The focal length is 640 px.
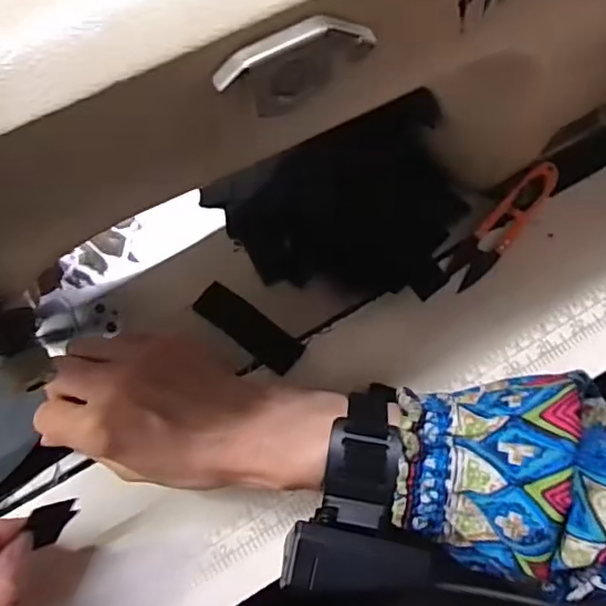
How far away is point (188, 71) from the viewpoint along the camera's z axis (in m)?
0.178

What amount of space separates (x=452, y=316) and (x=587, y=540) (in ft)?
0.510

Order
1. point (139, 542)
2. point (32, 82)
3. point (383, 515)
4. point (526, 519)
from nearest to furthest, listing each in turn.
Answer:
point (32, 82)
point (526, 519)
point (383, 515)
point (139, 542)

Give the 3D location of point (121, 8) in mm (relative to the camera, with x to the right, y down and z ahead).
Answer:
(-49, -80, 172)

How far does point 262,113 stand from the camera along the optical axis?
196mm

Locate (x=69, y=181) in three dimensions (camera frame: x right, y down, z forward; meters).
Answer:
(-0.072, -0.037, 0.196)

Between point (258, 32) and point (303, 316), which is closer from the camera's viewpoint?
point (258, 32)

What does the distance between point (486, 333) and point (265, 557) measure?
0.186 m

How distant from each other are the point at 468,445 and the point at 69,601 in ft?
0.769

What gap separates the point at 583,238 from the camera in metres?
0.405

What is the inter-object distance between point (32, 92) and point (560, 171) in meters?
0.341

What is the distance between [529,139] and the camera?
0.379 metres

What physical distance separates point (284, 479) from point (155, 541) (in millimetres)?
99

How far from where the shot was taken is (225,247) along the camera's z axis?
403mm

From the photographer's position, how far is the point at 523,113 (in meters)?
0.343

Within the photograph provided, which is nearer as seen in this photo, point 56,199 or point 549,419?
point 56,199

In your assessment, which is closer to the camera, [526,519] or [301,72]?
[301,72]

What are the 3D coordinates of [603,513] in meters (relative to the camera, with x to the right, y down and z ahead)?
(0.131, 0.092, 0.278)

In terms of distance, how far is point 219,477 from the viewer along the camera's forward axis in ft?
1.048

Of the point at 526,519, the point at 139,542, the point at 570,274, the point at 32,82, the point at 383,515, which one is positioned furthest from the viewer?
the point at 570,274

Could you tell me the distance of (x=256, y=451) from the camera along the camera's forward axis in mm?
316

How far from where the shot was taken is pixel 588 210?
408 mm

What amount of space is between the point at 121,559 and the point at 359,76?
291mm
